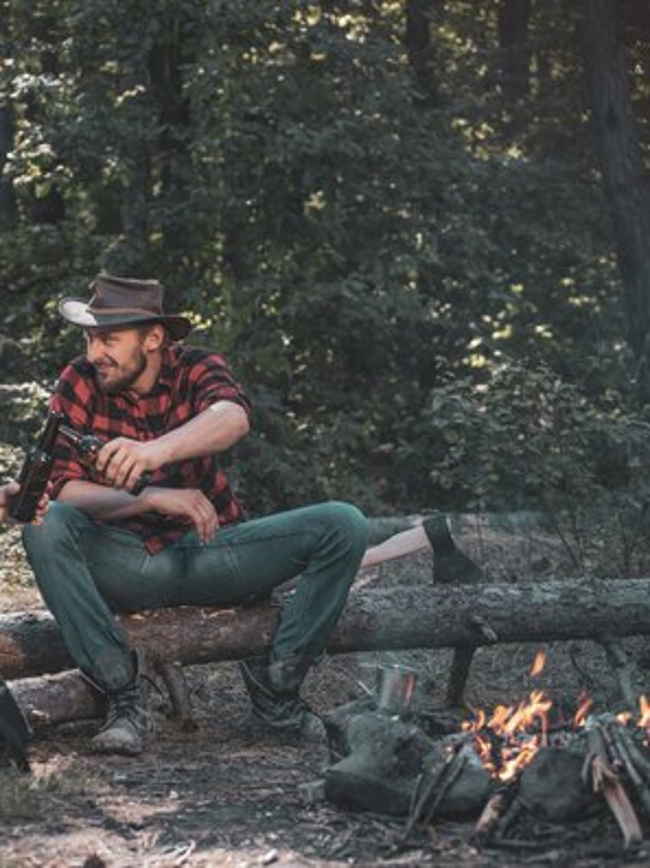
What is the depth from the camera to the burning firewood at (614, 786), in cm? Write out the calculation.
Opposite edges: (587, 728), (631, 846)
True size parallel to the image plane ≈ 39.7 cm
Size in the image = √((631 - 587)² + (846 - 728)²) = 126 px
Focal length ≈ 1510 px
Depth = focal length · true size / size in the image = 1510 · 39.7 / 126 = 475.8 cm
